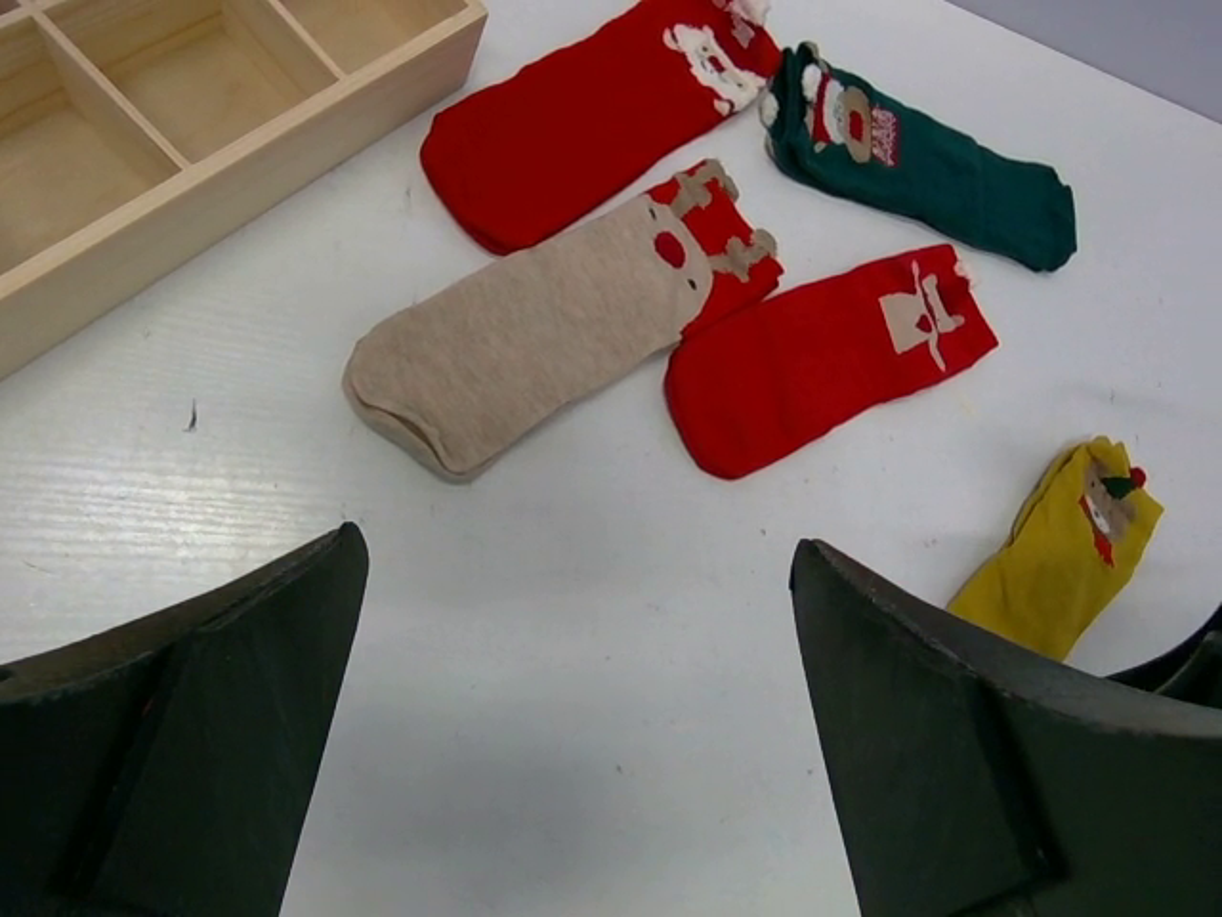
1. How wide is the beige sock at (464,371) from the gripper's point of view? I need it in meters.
I'd put it at 0.077 meters.
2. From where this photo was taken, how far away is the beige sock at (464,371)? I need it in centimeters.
The camera is 34.3 centimeters from the beige sock at (464,371).
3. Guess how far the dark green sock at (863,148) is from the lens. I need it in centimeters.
47.5 centimeters from the camera.
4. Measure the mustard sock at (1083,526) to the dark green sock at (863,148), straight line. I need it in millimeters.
I'd say 285 millimeters.
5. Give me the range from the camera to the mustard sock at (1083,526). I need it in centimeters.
I'd estimate 48.5 centimeters.
